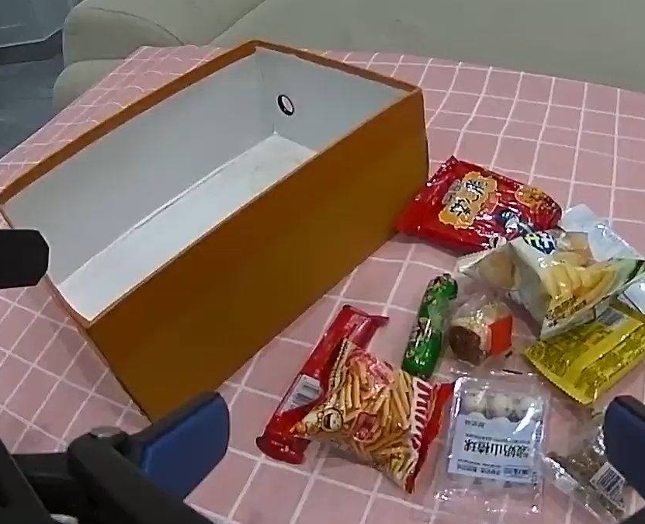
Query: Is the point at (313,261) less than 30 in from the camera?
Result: Yes.
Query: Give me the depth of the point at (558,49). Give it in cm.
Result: About 67.6 cm.
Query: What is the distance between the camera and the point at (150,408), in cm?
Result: About 36.1 cm.
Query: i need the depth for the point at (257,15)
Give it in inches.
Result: About 36.4 in.
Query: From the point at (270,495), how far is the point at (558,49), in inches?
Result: About 25.1 in.
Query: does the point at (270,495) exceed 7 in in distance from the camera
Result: Yes.
